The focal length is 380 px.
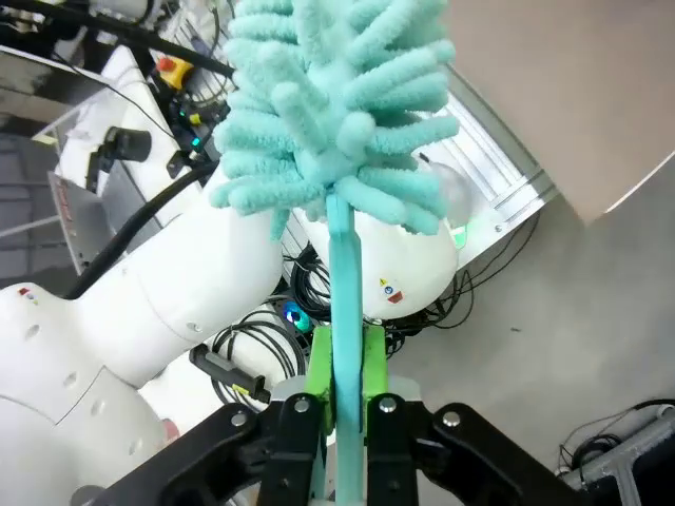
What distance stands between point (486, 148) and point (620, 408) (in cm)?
127.1

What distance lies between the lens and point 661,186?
3.044 feet

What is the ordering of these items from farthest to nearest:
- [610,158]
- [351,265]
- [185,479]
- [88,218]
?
[88,218]
[610,158]
[351,265]
[185,479]

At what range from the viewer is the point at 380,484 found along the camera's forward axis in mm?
74

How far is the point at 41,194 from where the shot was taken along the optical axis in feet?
8.416

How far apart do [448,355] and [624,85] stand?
1191 mm

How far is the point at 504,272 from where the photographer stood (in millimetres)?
1249

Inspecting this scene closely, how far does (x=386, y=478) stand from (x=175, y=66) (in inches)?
39.92

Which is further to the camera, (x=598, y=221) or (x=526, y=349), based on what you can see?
(x=526, y=349)

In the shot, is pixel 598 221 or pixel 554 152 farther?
pixel 598 221

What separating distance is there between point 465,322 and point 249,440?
135.1 cm

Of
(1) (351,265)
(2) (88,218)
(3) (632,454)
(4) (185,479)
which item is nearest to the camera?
(4) (185,479)

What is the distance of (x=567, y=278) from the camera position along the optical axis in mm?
1141

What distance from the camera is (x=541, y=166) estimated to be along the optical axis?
0.419 meters

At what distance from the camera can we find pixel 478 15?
1.387ft

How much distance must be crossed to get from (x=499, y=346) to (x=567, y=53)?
111.8 cm

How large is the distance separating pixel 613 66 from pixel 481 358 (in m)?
1.164

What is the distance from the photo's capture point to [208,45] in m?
0.816

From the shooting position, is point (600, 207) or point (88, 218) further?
point (88, 218)

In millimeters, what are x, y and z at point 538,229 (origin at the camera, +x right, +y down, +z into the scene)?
(688, -106, 1173)

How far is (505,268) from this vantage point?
1.245 metres

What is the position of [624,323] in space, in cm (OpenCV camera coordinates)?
(100.7, 22.0, 104.9)

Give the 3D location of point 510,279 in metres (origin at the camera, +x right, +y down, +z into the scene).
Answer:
(0.611, 0.069, 1.240)
